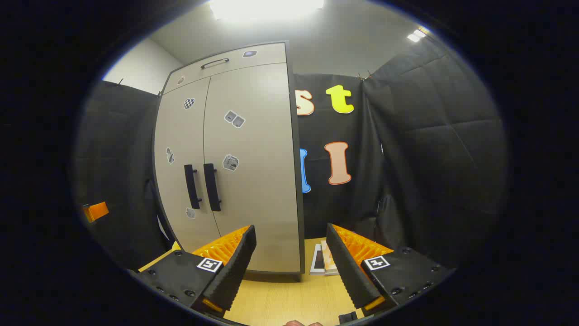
Operator: How far is pixel x=407, y=144 from me, looking through this camera?
A: 0.575 metres B: 0.264 metres
Robot: A
Operator: depth check: pixel x=343, y=69 beyond pixel x=202, y=207?
A: Yes B: No
Robot: A
Operator: What's the straight distance from pixel x=202, y=207 over to pixel x=224, y=171?
A: 0.330 metres B: 0.074 metres C: 0.156 metres
Robot: C
Operator: I'm trying to figure out if pixel x=347, y=194 or pixel x=172, y=191 is closer to the camera. Which?
A: pixel x=172, y=191 B: pixel x=347, y=194
Robot: A
Operator: Which of pixel x=224, y=171 and pixel x=315, y=232 is at the greater distance from the camera?
A: pixel x=224, y=171 B: pixel x=315, y=232
Robot: B
Operator: Based on this photo, what's the distance between pixel x=407, y=144 and pixel x=347, y=194?
A: 0.311 metres B: 0.177 metres C: 0.547 metres
Robot: C
Operator: what's the real distance pixel x=343, y=69 to pixel x=315, y=232
A: 0.322 metres B: 0.151 metres C: 0.686 metres D: 1.465 metres
Robot: D
